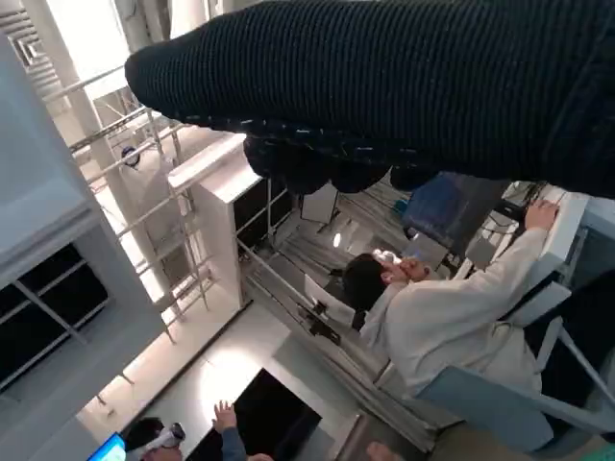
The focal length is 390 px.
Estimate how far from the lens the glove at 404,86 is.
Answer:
approximately 6.2 cm
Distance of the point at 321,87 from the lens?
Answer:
approximately 6.7 cm
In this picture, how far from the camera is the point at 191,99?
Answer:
approximately 8.0 cm
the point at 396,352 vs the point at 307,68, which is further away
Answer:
the point at 396,352
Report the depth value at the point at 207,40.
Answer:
approximately 7.6 cm
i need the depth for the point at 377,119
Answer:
approximately 6.6 cm
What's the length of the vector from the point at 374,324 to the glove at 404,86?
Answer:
approximately 119.8 cm
